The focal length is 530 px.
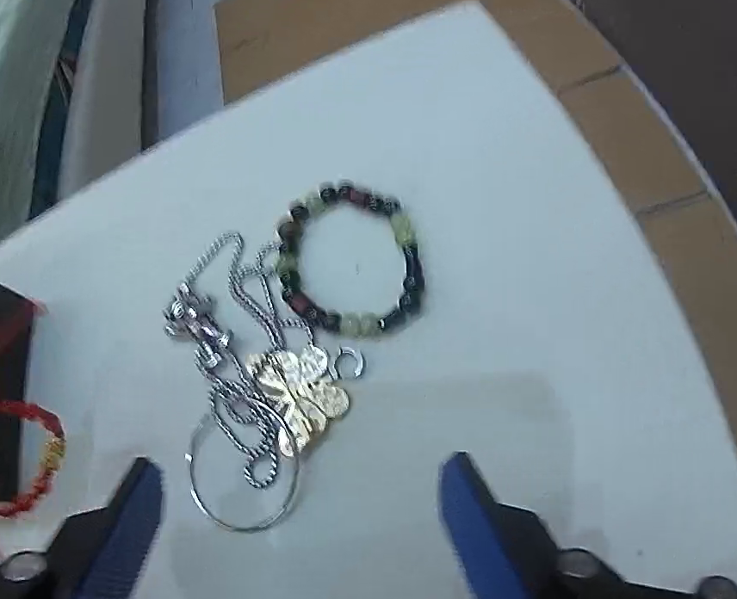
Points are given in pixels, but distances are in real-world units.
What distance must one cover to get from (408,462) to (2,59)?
0.695m

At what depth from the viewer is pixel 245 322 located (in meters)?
0.215

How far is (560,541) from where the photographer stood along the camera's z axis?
0.483ft

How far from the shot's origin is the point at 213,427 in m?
0.200

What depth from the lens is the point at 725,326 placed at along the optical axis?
55.6 cm

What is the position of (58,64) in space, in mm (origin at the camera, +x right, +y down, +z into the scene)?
(-465, -375, 659)

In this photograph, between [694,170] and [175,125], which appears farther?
[175,125]

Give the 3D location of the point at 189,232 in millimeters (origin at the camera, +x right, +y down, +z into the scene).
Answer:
(-86, -33, 245)

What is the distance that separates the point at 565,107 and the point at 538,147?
25.19 inches

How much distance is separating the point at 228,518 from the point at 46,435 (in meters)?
0.118

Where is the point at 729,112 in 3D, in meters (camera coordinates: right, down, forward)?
(0.462, -0.236, 0.520)

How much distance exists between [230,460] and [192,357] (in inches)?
1.95

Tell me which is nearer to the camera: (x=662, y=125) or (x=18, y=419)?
(x=18, y=419)

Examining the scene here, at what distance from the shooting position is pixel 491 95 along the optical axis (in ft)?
0.722

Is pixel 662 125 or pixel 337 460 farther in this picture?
pixel 662 125

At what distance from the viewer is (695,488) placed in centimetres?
13.7

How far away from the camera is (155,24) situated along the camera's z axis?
3.979 ft

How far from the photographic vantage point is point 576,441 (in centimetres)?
15.8

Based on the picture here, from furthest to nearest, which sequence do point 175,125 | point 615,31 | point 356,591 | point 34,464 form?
point 175,125, point 615,31, point 34,464, point 356,591

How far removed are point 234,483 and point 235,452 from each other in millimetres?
12

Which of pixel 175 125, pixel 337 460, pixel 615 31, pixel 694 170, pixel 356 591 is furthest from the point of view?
pixel 175 125

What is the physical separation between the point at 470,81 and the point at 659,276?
0.122m

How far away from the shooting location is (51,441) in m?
0.219
